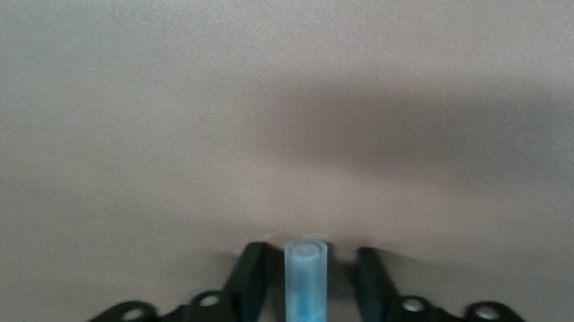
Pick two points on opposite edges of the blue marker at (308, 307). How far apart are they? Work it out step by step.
Physical span ≈ 1.5 cm
Edges: (285, 307), (326, 307)
Span in pixels = 326 - 285 = 41 px
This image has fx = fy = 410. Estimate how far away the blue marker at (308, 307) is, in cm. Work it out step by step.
Depth = focal length × physical span / span in pixels = 410 × 1.5 / 41 = 15.0 cm
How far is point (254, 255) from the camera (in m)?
0.145
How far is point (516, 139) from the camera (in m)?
0.141
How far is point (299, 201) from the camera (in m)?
0.150
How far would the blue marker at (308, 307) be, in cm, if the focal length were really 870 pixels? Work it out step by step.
Depth = focal length × physical span / span in pixels = 870 × 1.5 / 41 = 31.8 cm
